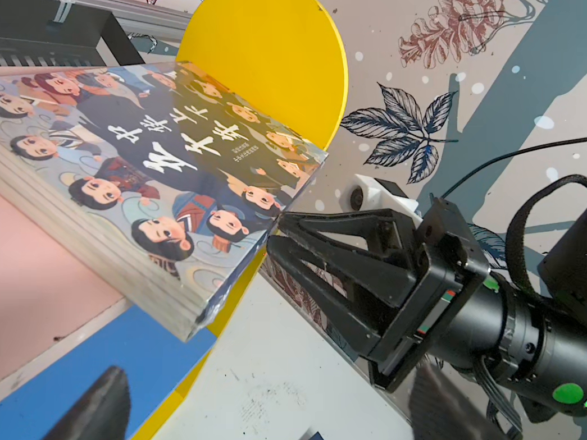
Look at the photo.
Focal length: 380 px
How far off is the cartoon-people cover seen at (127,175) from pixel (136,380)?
12.0 inches
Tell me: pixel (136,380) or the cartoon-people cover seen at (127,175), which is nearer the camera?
the cartoon-people cover seen at (127,175)
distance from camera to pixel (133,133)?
9.1 inches
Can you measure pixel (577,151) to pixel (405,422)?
21.0 inches
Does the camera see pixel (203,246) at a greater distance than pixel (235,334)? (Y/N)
N
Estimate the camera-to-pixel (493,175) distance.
25.2 inches
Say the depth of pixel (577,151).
22.7 inches
